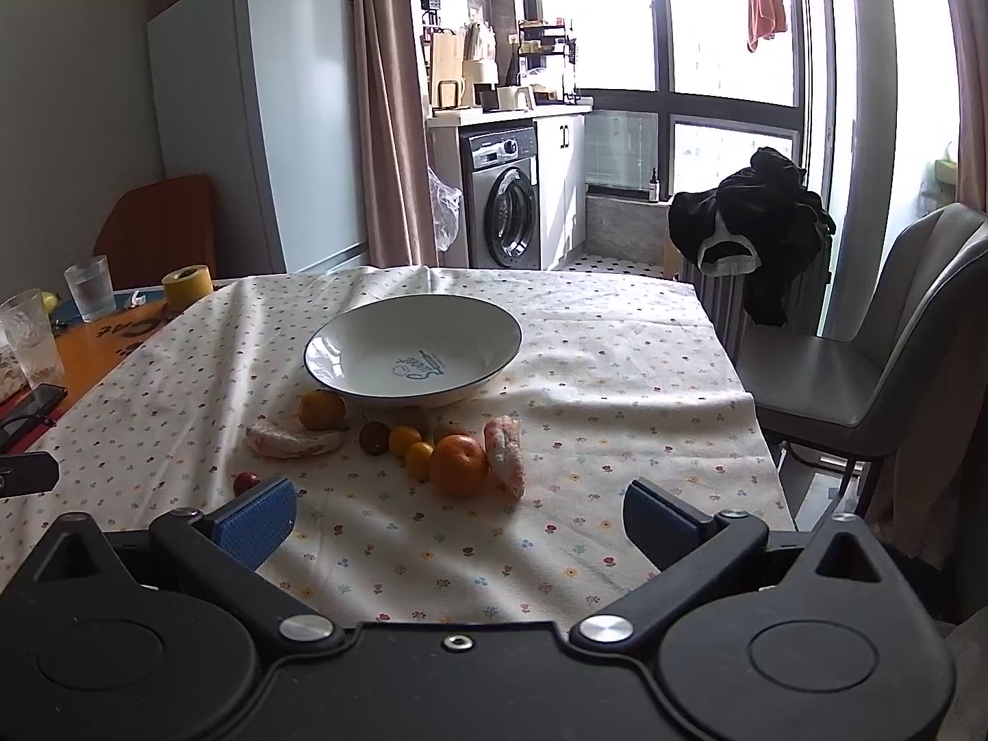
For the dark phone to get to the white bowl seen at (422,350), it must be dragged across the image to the right.
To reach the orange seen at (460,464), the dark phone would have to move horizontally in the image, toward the right.
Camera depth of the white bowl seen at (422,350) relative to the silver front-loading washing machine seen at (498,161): closer.
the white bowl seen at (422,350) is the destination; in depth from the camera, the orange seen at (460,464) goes farther
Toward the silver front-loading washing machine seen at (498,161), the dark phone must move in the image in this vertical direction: up.
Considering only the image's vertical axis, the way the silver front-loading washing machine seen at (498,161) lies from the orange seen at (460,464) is up.
